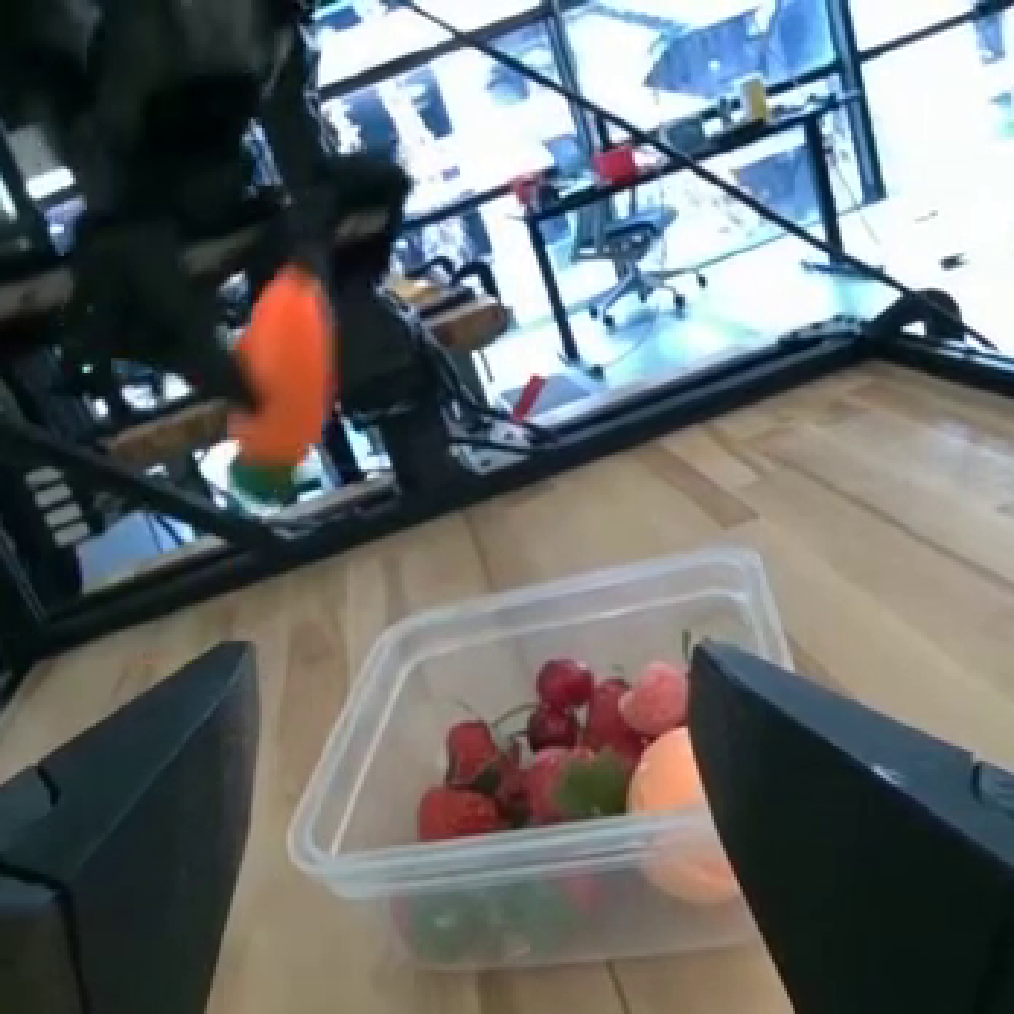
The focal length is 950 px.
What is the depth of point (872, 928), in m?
0.074
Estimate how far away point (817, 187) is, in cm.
397.1
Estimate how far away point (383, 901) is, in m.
0.327
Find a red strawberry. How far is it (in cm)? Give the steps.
Location: (456, 811)
Edges: (418, 814), (499, 814)
Span in pixels = 499 - 418 = 81 px
Actual span ≈ 3.1 cm
Depth = focal length · actual span / span in pixels = 950 · 3.1 / 81 = 36.4 cm
